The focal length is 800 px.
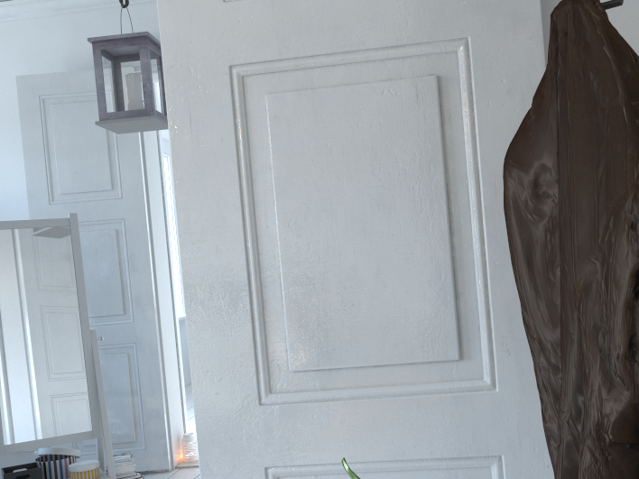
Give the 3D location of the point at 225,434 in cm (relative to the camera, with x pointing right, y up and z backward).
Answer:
(-17, -35, -143)

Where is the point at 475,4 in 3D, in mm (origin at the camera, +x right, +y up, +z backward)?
(264, 398, -1369)

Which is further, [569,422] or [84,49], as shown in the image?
[84,49]

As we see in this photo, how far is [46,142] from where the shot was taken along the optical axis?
185 inches

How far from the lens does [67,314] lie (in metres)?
4.04

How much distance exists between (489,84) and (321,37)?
30cm

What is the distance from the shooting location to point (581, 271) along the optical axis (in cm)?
97

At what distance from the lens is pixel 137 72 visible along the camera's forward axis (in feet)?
9.87

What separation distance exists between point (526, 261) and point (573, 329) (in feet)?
0.37

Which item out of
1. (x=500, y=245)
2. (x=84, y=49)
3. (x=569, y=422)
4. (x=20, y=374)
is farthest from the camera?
(x=84, y=49)

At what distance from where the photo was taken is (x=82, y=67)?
4.84m

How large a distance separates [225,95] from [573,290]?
2.43ft

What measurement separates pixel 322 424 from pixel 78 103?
3733mm

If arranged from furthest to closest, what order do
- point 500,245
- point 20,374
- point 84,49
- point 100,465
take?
point 84,49 > point 100,465 > point 20,374 > point 500,245

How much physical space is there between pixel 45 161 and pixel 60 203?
0.26 metres

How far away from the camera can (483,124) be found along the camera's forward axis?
136cm

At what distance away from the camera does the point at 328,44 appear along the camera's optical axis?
4.63 ft

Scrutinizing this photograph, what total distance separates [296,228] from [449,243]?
27 cm

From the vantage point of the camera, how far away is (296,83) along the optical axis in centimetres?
143

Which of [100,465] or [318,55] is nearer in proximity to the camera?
[318,55]

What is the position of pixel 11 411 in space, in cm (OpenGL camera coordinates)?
(-147, -83, -386)

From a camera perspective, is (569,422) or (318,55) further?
(318,55)

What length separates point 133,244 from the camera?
4.66 metres
